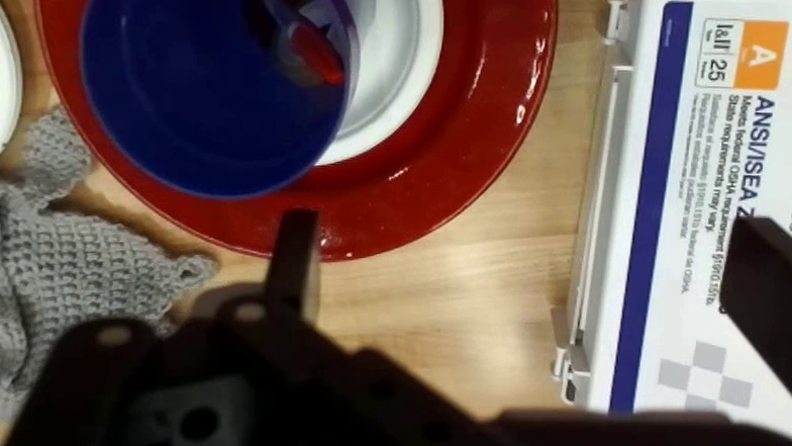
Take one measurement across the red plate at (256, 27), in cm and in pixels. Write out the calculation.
Real span ~ 25.3 cm
Opposite edges: (39, 27), (555, 27)
Apparent span = 555 - 39 = 516 px
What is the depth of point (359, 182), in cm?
39.2
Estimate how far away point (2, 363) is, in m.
0.43
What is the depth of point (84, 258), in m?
0.42
